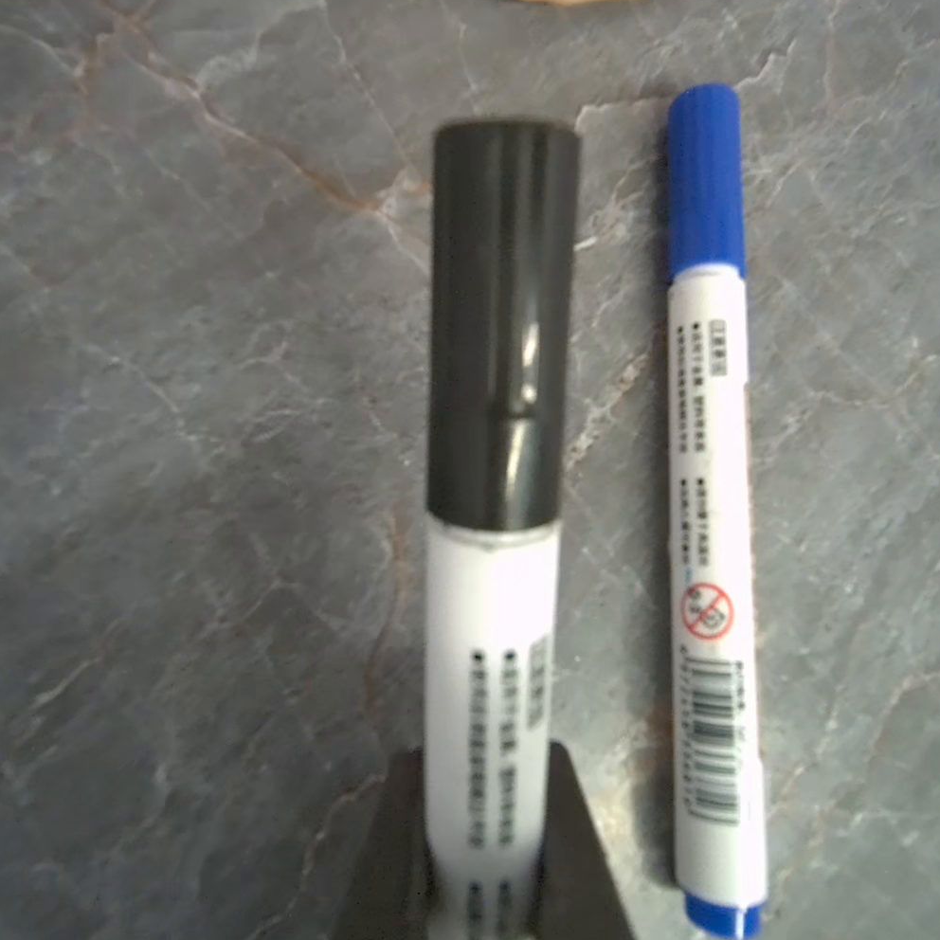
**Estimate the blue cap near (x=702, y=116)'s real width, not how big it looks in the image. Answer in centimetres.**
Looks like 1.3 centimetres.

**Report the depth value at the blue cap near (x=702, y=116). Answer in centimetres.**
It's about 12.2 centimetres away.

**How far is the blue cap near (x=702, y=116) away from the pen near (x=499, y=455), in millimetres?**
The distance is about 96 millimetres.

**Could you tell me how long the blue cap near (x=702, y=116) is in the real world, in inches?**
It's 1.3 inches long.

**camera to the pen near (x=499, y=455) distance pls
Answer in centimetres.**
I'd say 5.7 centimetres.

